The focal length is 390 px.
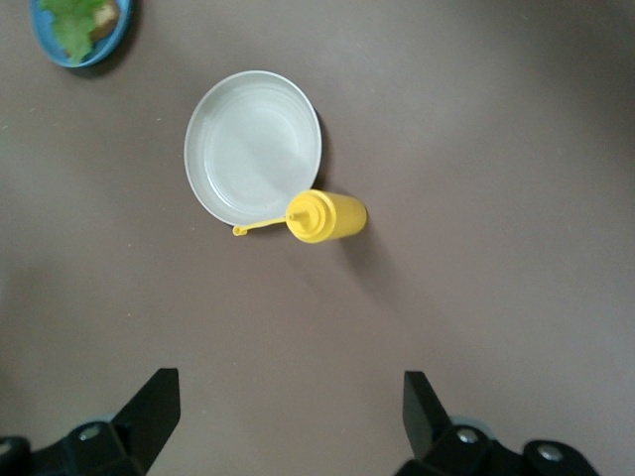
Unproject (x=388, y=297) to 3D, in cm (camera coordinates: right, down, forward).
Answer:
(8.2, 7.0, 45.9)

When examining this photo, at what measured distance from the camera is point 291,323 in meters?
0.51

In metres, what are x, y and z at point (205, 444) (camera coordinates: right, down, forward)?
(-0.169, 0.303, 0.563)

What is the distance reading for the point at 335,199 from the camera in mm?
364

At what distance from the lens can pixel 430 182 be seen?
438 mm

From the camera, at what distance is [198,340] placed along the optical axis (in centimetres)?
56.0

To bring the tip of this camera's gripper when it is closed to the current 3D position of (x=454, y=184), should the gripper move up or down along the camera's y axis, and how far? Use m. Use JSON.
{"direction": "up", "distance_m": 0.121}

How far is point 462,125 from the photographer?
42.3 cm

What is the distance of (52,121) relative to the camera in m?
0.64

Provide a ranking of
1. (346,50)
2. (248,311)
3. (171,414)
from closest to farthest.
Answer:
(171,414)
(346,50)
(248,311)

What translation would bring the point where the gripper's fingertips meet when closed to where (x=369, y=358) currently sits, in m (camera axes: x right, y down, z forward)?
(0.072, 0.086, 0.306)

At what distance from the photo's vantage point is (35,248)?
670 mm

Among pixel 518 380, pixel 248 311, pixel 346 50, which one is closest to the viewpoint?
pixel 518 380

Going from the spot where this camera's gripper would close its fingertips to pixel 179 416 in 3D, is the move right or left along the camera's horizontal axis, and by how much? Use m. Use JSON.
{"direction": "left", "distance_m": 0.044}

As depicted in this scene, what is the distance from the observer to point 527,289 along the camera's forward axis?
408 millimetres

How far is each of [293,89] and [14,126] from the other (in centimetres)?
54.8

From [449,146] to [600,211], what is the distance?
0.16 meters

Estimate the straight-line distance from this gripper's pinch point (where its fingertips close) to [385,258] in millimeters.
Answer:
310

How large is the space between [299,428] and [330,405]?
0.198ft

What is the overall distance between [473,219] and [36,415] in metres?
0.81

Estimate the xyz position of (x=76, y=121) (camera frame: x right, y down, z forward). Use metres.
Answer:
(-0.399, -0.194, 0.624)

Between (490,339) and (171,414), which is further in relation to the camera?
(490,339)

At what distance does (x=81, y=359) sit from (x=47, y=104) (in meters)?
0.44

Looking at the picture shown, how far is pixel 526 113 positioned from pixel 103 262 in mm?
630

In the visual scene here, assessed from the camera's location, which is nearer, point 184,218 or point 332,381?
point 332,381

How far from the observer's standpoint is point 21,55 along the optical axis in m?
0.66

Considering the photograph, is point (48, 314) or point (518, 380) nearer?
point (518, 380)
